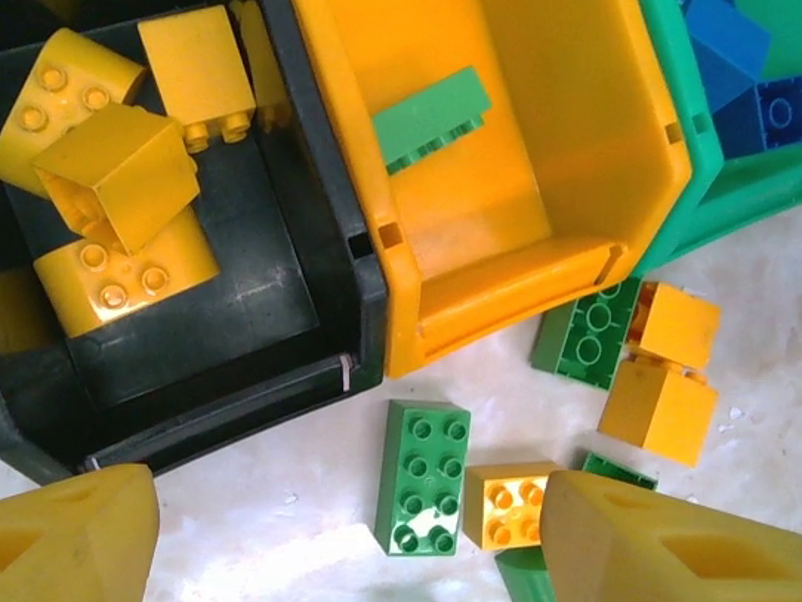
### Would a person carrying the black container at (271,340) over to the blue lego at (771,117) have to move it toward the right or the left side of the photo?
right

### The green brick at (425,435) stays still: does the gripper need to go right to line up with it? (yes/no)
yes

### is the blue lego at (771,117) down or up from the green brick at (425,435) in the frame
up

